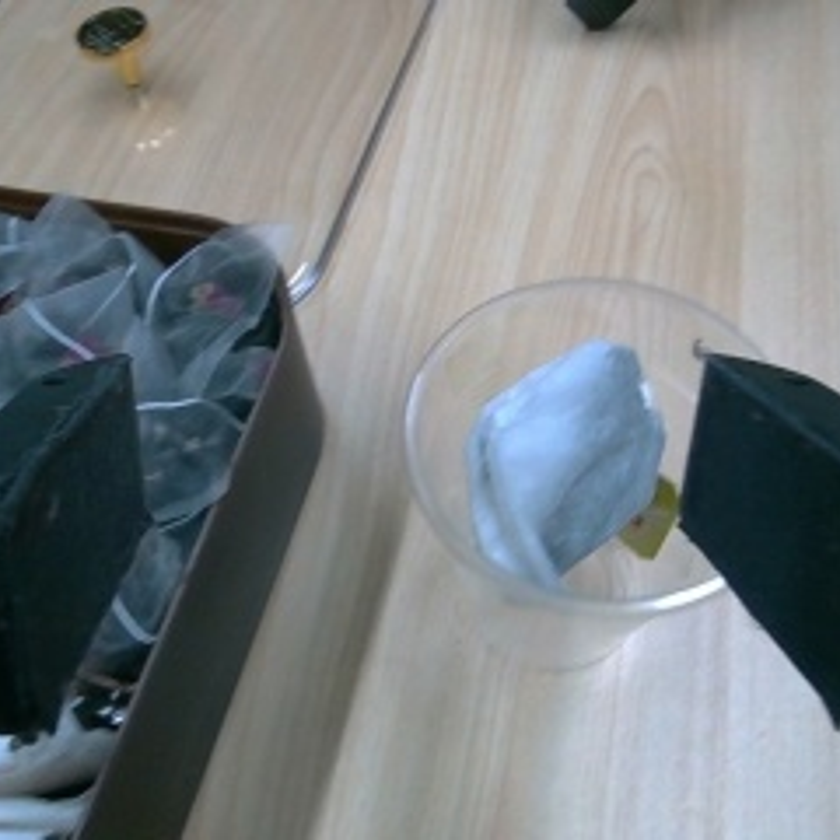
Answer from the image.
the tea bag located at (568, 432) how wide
~4.4 centimetres

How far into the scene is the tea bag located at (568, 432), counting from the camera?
~14.9 centimetres

